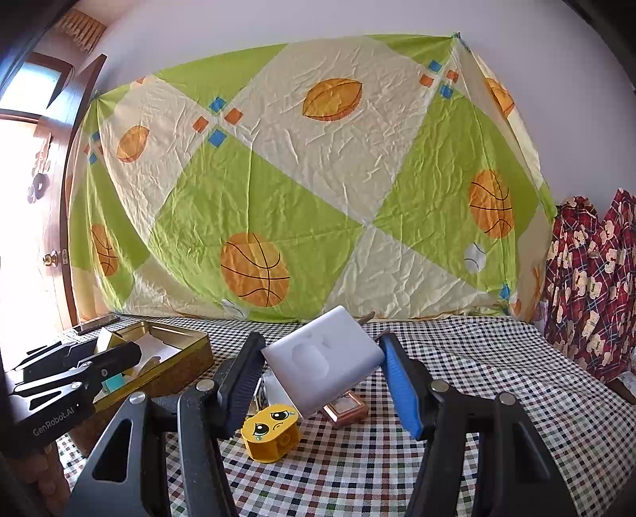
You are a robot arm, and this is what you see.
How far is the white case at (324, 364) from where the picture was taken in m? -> 0.101
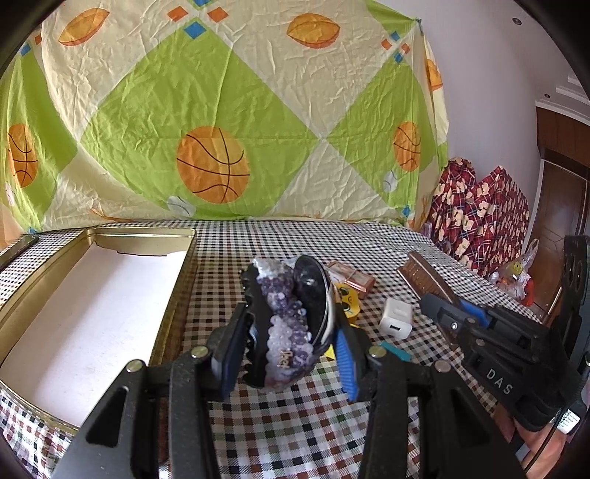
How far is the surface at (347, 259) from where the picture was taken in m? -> 0.394
